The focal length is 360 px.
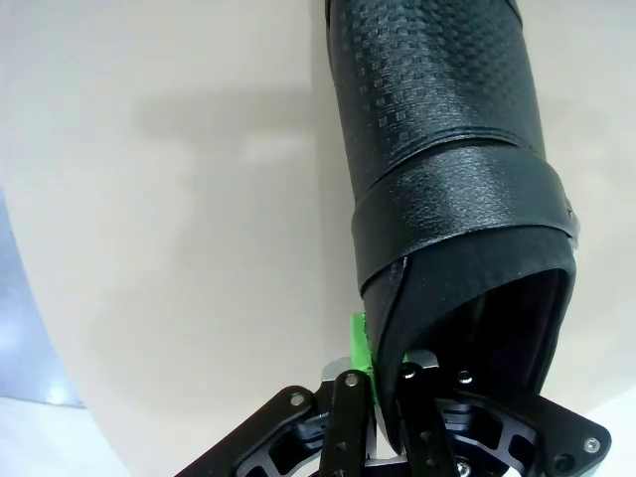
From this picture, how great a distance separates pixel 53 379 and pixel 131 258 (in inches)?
66.31

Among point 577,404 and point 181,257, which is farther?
point 577,404

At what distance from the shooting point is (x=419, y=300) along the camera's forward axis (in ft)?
0.291

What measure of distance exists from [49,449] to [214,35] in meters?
2.343

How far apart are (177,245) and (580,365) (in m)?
0.345

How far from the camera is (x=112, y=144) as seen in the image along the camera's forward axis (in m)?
0.145

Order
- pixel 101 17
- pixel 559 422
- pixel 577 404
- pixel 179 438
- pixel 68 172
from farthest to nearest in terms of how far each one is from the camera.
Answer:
pixel 577 404
pixel 179 438
pixel 68 172
pixel 101 17
pixel 559 422

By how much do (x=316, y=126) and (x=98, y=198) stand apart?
0.111 m

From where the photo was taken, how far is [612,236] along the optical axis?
0.686ft

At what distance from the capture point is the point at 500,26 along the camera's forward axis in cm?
9.9

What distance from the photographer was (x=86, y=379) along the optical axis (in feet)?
0.631

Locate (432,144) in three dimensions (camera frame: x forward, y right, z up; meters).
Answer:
(0.092, 0.031, 0.027)

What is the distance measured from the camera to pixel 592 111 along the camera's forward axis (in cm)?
17.0

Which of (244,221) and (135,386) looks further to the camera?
(135,386)

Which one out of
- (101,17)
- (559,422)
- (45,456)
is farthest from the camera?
(45,456)

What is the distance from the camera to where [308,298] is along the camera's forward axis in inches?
7.41

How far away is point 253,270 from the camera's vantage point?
0.584 ft

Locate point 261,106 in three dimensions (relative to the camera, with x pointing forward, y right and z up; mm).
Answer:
(149, -25, 60)

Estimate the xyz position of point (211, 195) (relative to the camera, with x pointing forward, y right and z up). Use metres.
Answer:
(0.161, -0.050, 0.023)

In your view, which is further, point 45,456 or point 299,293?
point 45,456

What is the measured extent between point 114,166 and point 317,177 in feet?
0.318

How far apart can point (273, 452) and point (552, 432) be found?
0.247 ft

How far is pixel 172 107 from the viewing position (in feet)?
0.470
